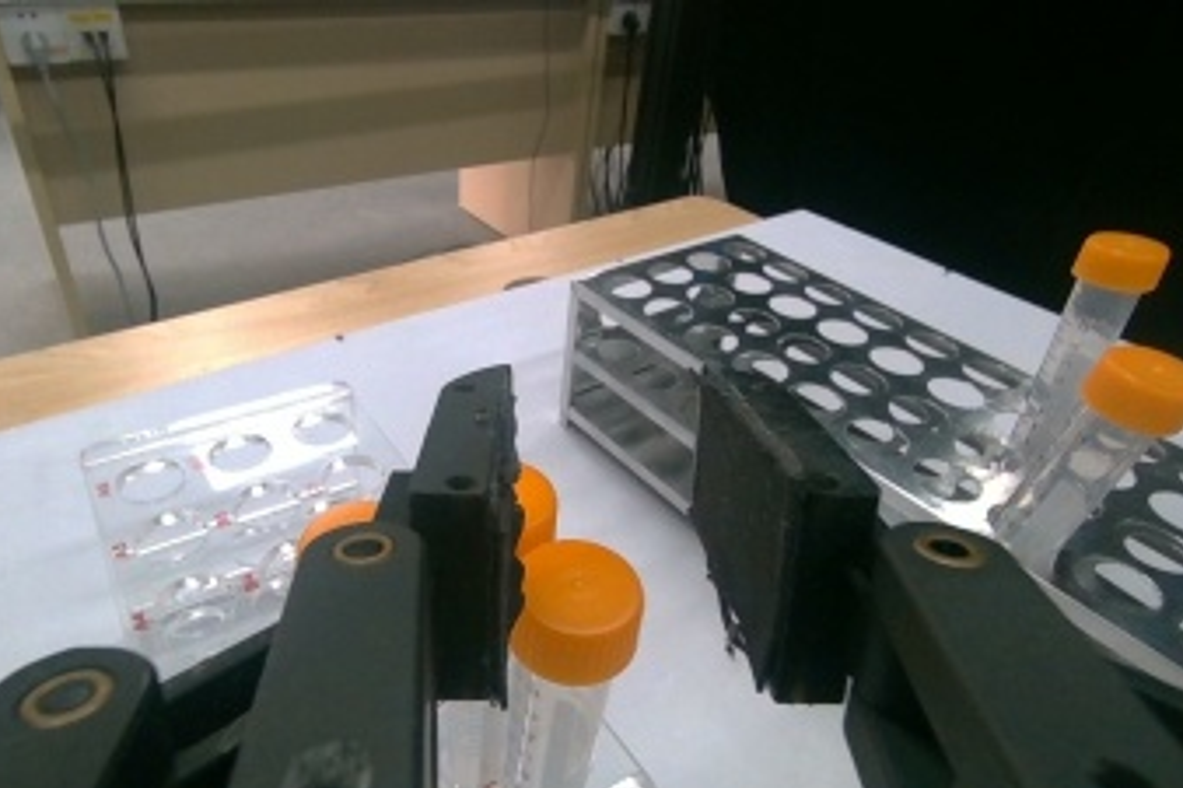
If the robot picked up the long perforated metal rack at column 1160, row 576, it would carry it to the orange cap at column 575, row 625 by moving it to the left in the frame.
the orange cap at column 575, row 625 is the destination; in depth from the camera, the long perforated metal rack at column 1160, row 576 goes closer
